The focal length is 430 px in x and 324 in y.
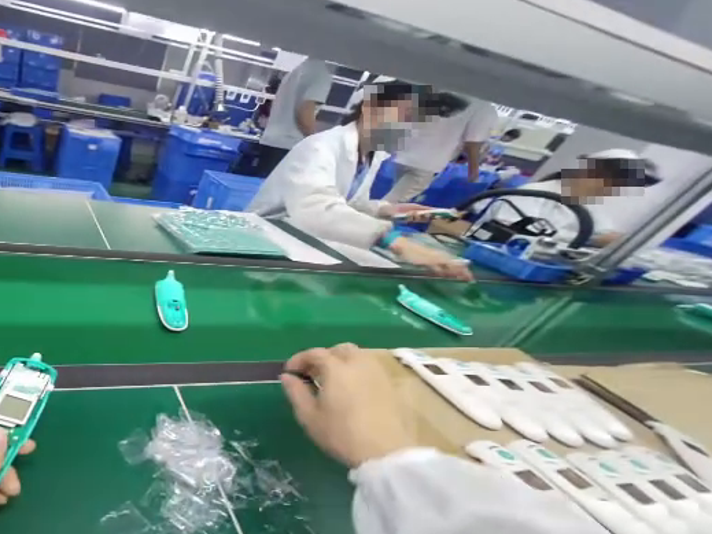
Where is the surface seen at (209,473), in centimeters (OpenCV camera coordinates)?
(-11.0, 22.7, 34.1)

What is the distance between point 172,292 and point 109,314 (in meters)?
0.853

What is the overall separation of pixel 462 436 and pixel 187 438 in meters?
0.260

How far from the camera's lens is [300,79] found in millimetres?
2655

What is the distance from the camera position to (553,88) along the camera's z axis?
31.40 inches

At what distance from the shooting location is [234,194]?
2.090 metres

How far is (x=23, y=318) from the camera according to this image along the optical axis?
1.136m

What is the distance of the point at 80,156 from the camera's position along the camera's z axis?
2673 millimetres

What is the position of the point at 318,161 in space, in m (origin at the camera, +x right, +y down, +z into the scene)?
(-0.088, -0.355, 1.172)

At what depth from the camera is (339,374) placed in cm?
36.3

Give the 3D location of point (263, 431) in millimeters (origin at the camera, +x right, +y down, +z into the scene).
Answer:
(-83, 217, 431)

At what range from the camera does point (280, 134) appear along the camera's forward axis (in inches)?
108.55

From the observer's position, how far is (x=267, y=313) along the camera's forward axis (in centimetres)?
149.1

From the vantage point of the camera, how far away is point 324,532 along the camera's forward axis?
362 mm
